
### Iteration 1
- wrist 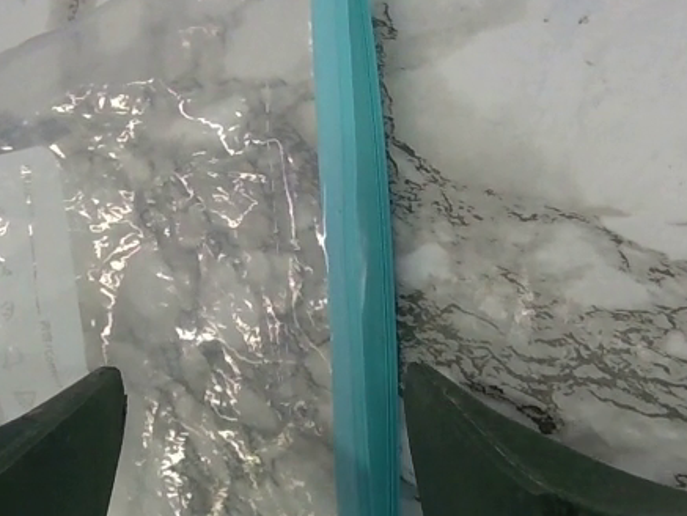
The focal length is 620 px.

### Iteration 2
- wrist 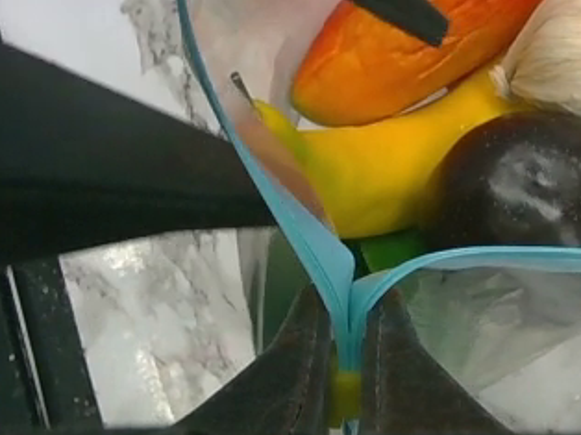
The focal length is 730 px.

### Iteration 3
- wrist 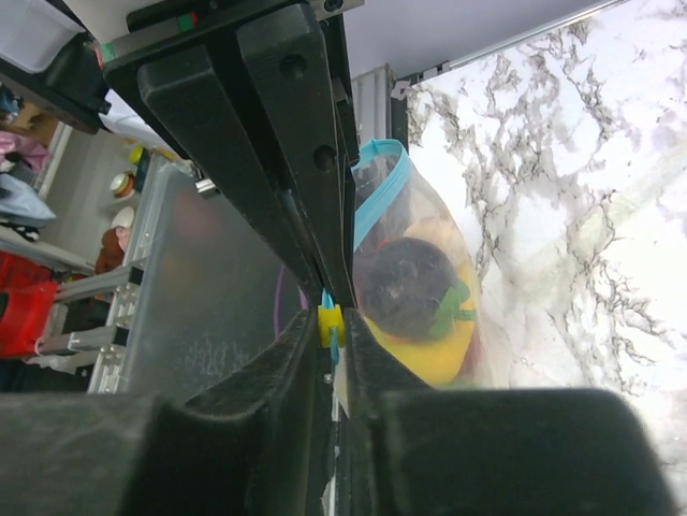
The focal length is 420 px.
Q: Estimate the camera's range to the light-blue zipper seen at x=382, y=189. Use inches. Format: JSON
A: {"result_in": 9.3}
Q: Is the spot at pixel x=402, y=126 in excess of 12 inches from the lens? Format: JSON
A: {"result": true}
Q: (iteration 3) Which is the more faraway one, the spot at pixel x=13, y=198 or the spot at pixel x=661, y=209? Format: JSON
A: {"result": "spot at pixel x=13, y=198"}
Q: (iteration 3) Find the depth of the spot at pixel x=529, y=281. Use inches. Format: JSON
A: {"result_in": 16.9}
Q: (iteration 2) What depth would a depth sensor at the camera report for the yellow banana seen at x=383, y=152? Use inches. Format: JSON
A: {"result_in": 8.5}
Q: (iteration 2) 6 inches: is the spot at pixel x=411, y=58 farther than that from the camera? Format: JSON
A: {"result": true}
